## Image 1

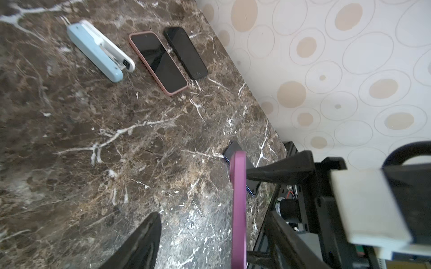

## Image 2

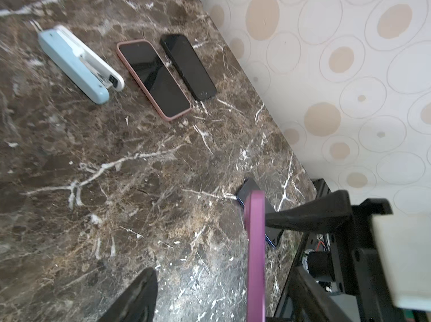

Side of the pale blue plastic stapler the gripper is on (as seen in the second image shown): right
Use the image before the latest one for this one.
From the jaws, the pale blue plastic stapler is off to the left as seen in the photo.
